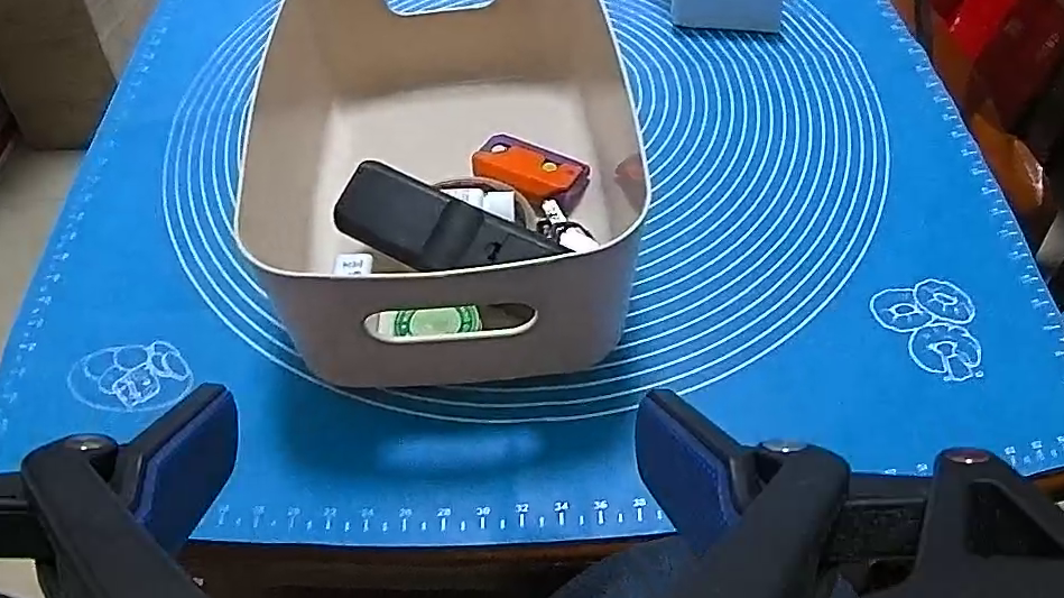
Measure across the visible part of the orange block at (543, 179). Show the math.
Real span ~ 7.5 cm
Opposite edges: (476, 150), (582, 196)
Span in pixels = sqrt((582 - 476)**2 + (196 - 150)**2) = 116 px
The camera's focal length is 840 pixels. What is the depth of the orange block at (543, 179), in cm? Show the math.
Distance from the camera = focal length * real span / span in pixels = 840 * 7.5 / 116 = 54.3 cm
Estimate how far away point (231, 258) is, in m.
0.53
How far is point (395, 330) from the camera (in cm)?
41.3
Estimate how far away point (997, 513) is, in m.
0.08
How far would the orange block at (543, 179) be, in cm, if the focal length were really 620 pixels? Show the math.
Distance from the camera = focal length * real span / span in pixels = 620 * 7.5 / 116 = 40.1 cm
